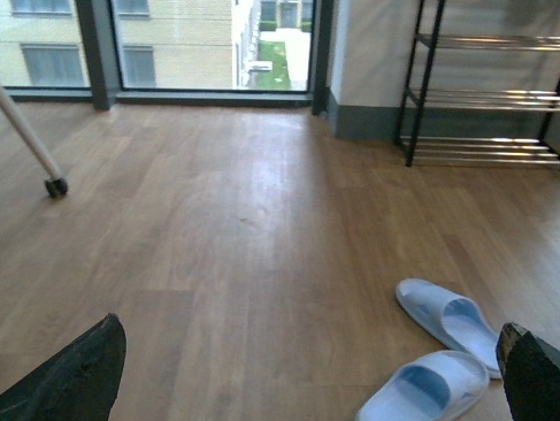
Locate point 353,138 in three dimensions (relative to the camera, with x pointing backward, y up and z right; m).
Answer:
(-1.583, 0.243, 0.249)

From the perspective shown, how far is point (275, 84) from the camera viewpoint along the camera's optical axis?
1973mm

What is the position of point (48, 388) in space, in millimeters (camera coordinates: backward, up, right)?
(-71, -29, -37)

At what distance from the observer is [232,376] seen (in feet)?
2.238

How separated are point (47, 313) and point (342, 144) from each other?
103.8cm

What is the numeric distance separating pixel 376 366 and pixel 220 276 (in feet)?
1.124

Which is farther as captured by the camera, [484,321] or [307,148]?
[307,148]

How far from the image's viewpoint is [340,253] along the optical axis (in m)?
0.972

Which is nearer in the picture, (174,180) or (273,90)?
(174,180)

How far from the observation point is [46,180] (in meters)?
1.241

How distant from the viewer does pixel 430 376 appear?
0.639 metres

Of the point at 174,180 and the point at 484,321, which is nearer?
the point at 484,321

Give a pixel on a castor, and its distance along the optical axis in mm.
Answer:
[55,188], 1165 mm

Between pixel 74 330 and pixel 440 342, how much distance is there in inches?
24.21

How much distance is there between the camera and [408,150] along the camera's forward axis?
141.3 cm

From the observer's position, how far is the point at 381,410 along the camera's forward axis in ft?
2.028

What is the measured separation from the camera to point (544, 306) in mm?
843

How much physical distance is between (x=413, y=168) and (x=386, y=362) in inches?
30.49
